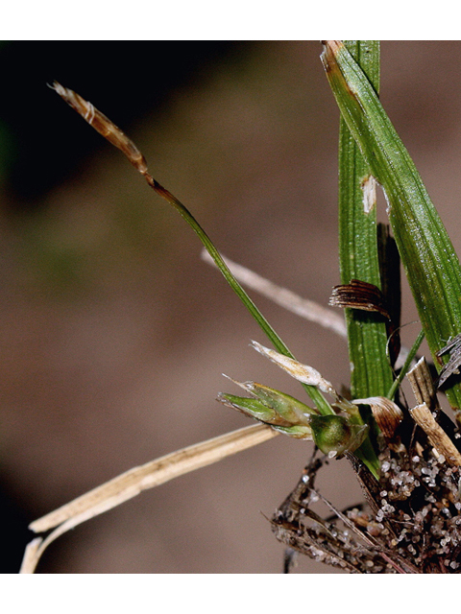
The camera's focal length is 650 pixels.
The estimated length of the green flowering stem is 1.1 inches.
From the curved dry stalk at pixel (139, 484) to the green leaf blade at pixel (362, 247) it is 1.0 inches.
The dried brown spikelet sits 1.7 inches from the camera.
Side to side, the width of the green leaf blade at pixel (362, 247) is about 0.1 inches.
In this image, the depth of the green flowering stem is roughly 1.8 inches.
